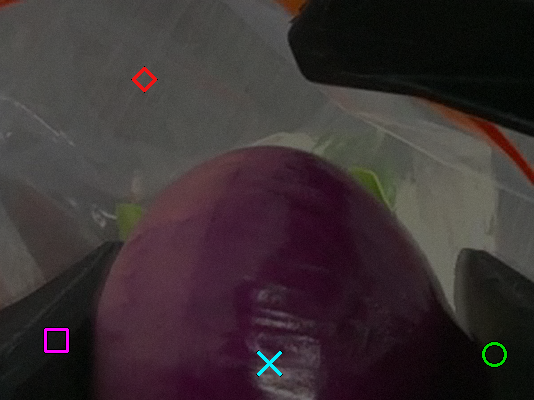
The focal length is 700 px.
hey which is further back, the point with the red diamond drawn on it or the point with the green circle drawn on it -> the point with the red diamond drawn on it
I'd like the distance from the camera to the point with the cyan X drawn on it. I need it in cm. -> 10.0 centimeters
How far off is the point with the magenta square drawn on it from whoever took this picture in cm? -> 10.5 centimeters
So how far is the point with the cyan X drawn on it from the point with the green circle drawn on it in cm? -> 5.0 centimeters
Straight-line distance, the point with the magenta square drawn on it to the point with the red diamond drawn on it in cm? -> 29.4 centimeters
